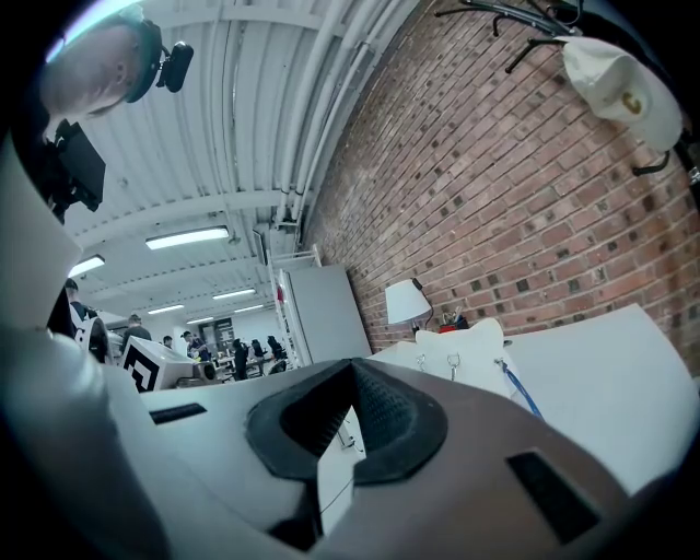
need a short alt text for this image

Fisheye gripper view of a brick-walled workspace

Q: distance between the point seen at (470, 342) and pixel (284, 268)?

2.06 meters

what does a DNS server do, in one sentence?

A DNS server translates domain names into IP addresses so computers can find each other on a network.

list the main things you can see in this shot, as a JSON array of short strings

["gripper fingers", "brick wall", "lamp", "cap", "white table", "ceiling lights", "ceiling pipes", "people", "black and white square marker"]

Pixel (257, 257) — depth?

3.41 meters

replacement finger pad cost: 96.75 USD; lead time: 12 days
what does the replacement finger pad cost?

The replacement finger pad costs 96.75 USD.

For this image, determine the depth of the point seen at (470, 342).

0.23 meters

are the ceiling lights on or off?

The ceiling lights are on.

